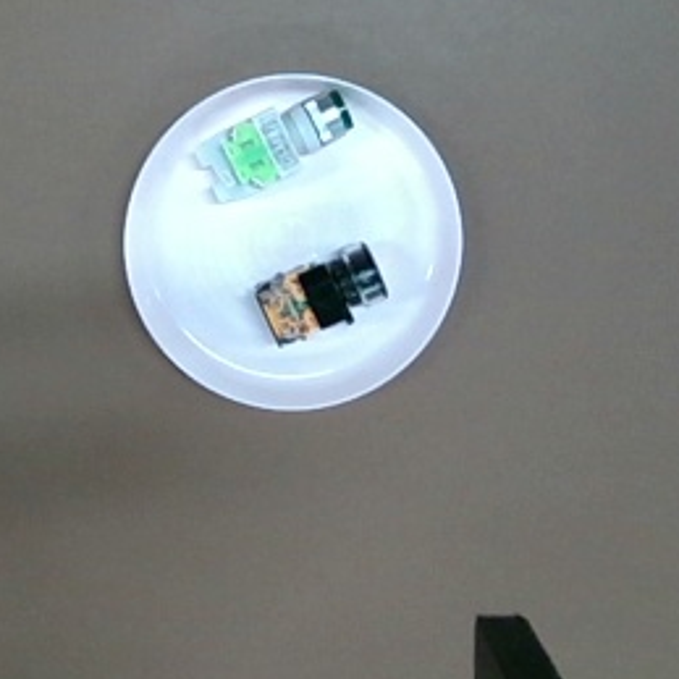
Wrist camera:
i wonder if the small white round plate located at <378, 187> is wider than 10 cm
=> yep
